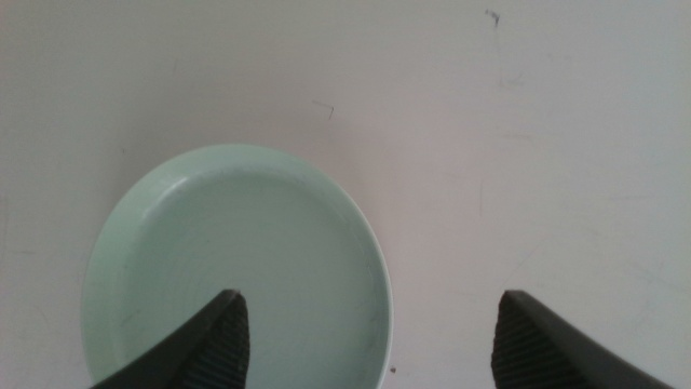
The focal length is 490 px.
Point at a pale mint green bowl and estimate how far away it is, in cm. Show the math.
Pixel: (235, 219)
Edges: (91, 259), (385, 273)
Span in pixels = sqrt((385 - 91)^2 + (273 - 259)^2) = 294 px
Real span: about 16.3 cm
Depth = focal length * real span / span in pixels = 490 * 16.3 / 294 = 27.2 cm
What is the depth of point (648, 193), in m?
0.251
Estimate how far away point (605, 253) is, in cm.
25.3
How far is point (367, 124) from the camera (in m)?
0.295
